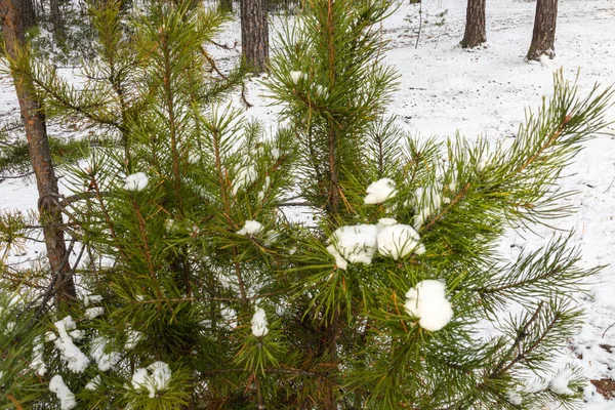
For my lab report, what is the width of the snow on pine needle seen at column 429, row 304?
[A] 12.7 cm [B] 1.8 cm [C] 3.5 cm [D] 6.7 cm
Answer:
D
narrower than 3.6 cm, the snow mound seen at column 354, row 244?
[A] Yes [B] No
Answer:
B
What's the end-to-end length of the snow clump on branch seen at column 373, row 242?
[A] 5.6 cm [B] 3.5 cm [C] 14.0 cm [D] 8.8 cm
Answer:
C
